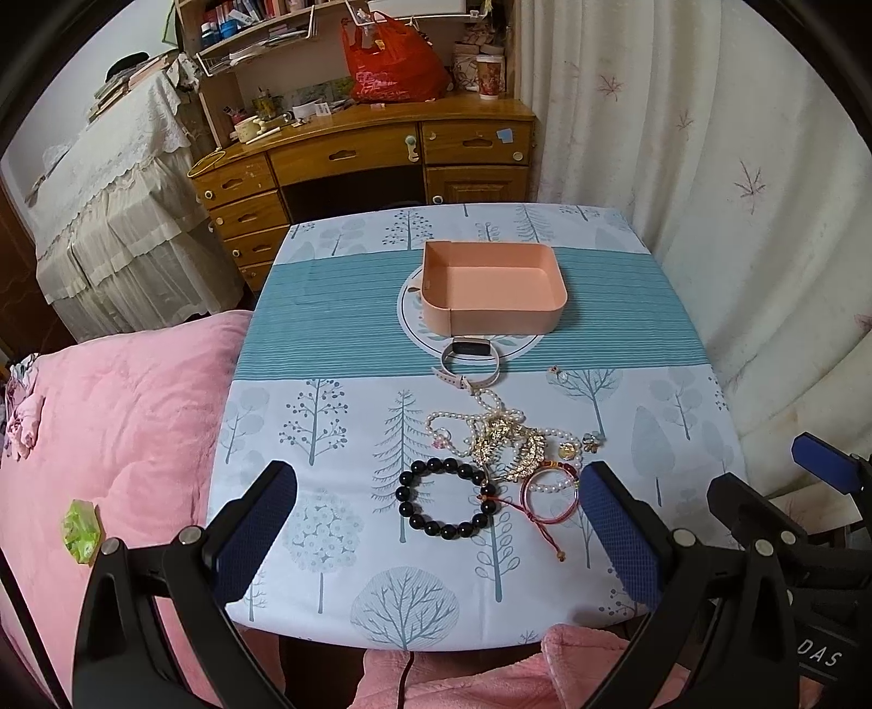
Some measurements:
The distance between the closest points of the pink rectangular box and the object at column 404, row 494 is 6 inches.
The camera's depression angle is 55 deg.
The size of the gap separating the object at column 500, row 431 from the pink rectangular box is 4 inches.
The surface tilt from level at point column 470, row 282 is 0 deg.
